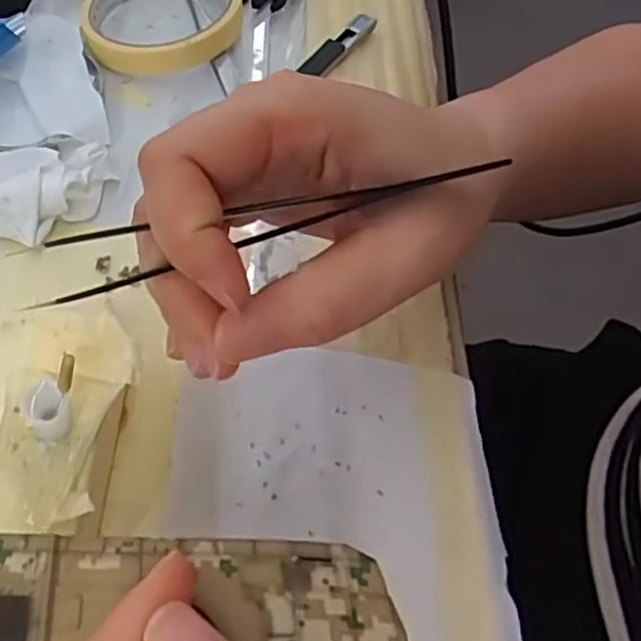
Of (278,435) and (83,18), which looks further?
(83,18)

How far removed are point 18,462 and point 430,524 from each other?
13.5 cm

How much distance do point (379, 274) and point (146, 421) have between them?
0.387ft

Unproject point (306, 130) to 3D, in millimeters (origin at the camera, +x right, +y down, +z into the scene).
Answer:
(-4, -49, 178)

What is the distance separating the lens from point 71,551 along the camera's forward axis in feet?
0.555

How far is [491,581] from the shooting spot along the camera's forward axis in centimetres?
25.5

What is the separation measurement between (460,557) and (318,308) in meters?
0.116

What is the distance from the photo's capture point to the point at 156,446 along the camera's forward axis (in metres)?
0.255

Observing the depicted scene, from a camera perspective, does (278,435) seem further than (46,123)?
No

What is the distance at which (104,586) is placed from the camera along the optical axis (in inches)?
6.58

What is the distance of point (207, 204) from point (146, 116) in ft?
0.621

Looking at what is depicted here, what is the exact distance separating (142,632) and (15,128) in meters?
0.253

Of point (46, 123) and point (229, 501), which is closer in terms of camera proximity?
point (229, 501)

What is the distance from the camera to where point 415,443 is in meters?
0.269

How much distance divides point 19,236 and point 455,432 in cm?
18.6

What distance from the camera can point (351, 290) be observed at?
0.591 feet

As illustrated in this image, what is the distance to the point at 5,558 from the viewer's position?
16.4 centimetres

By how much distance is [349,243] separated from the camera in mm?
187

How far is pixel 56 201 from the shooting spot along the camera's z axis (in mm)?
279

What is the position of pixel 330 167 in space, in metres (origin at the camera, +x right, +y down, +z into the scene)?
(0.002, -0.041, 0.187)

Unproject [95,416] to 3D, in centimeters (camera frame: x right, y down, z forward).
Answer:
(-7.3, 3.1, 22.3)
